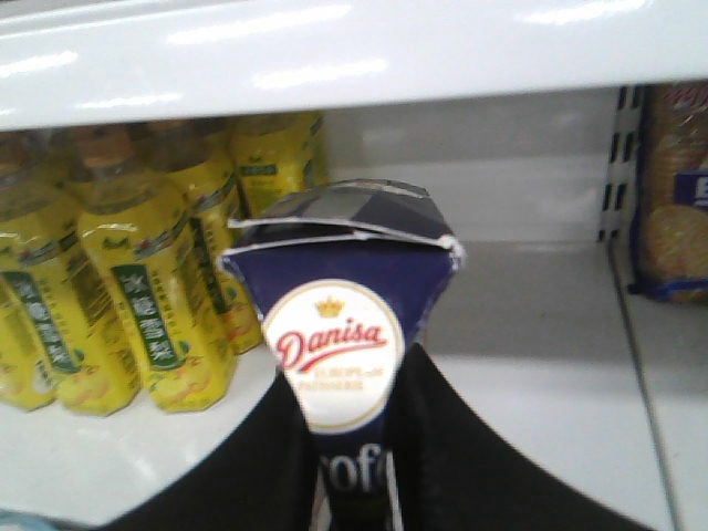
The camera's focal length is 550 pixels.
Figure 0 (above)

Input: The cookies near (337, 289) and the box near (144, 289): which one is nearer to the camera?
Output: the cookies
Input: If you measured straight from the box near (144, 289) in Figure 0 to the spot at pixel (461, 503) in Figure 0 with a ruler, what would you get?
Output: about 33.6 centimetres
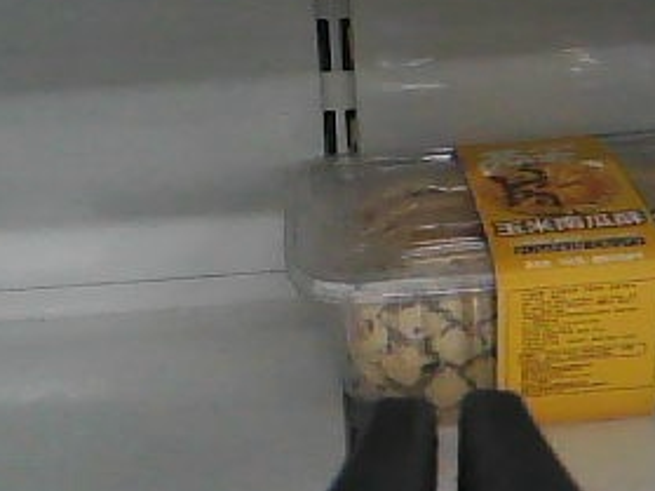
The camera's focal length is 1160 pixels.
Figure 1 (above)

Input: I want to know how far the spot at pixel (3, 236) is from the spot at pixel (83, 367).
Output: about 8.6 centimetres
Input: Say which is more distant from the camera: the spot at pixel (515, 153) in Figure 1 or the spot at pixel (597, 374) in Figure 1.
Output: the spot at pixel (515, 153) in Figure 1
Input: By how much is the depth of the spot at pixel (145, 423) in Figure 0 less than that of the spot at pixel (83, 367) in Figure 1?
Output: 18.1 centimetres
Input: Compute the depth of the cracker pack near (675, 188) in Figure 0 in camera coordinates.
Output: about 41.1 centimetres
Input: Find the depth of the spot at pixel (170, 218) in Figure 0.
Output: about 36.2 centimetres
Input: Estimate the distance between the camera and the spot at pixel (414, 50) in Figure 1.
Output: about 58.4 centimetres
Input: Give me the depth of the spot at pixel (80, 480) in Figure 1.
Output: about 51.2 centimetres
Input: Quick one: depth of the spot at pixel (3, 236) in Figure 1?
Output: about 62.8 centimetres
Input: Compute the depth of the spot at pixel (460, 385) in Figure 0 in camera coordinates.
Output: about 40.9 centimetres
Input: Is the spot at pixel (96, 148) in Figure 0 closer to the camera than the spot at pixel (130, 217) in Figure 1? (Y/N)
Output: Y
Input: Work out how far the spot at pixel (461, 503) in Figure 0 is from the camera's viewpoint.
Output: about 6.2 centimetres
